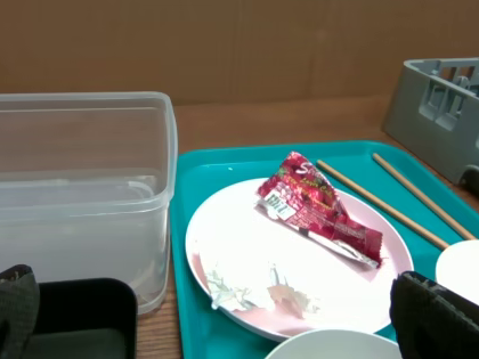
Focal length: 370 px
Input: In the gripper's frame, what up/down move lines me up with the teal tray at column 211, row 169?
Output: Down by 5.4 inches
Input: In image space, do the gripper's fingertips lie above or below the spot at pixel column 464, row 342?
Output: Above
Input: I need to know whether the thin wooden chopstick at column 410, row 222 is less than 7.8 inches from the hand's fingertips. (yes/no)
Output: No
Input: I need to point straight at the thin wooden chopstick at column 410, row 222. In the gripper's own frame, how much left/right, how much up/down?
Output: Right by 7.5 inches / down by 5.8 inches
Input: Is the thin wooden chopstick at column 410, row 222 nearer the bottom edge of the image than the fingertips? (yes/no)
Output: No
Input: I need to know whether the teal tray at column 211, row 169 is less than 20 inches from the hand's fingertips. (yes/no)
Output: Yes
